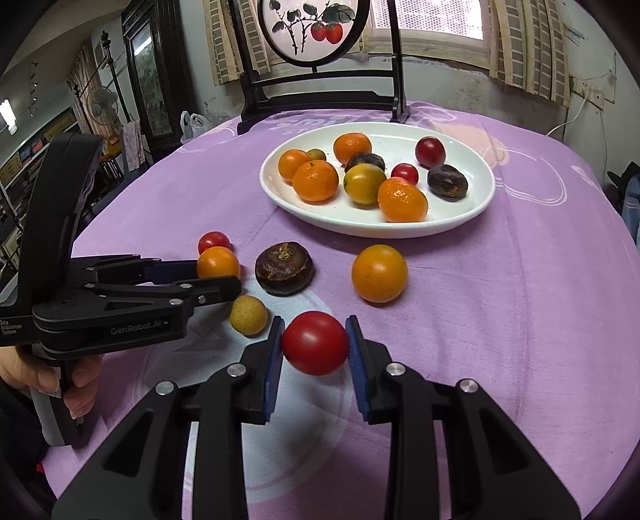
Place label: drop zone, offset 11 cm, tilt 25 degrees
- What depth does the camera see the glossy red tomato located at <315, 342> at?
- 100 millimetres
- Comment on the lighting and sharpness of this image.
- The scene is evenly lit and the objects on the table look mostly sharp.
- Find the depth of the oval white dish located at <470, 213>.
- 156 millimetres
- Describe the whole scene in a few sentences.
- A black gripper holds a shiny red tomato above a table covered with a purple cloth, while a hand holds another black gripper at the left. Small tomatoes in red, orange, yellow and dark shades sit on a white oval plate and on the cloth. Behind the table are a window with curtains, a dark wooden cabinet and a black metal stand.
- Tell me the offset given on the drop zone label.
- The offset on the label is 11 cm.
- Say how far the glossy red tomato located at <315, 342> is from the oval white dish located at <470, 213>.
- 146 millimetres
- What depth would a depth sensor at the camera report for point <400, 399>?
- 62 millimetres
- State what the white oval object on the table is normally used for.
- Serving or holding food.
